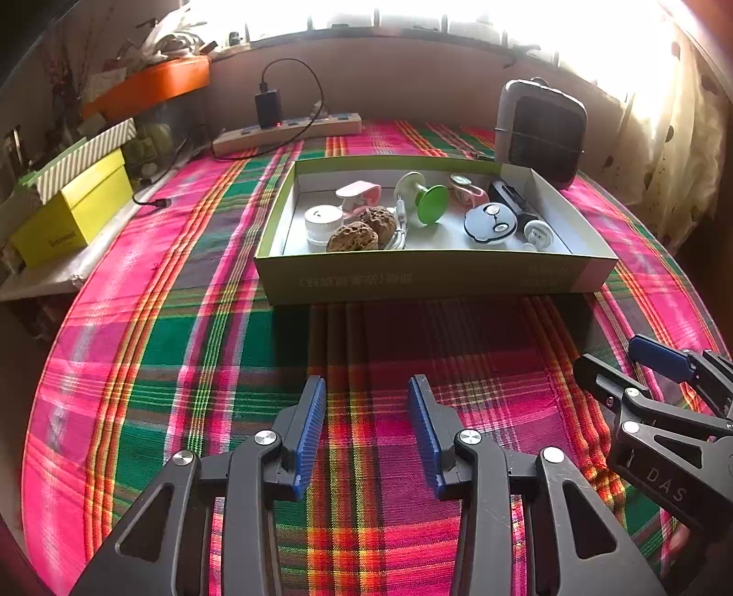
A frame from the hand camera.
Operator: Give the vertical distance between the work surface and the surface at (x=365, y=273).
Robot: 2.5 cm
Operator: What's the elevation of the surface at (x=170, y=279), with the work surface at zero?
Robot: 0.0 cm
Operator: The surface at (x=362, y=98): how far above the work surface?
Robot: 4.4 cm
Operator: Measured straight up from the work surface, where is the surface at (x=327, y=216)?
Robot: 2.1 cm
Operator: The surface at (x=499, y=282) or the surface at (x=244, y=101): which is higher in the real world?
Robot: The surface at (x=244, y=101)
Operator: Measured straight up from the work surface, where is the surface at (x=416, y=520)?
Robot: 0.0 cm
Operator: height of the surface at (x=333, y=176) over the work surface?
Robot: 1.8 cm
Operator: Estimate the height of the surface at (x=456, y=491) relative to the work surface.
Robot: 4.3 cm
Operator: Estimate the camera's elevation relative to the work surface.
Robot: 12.2 cm
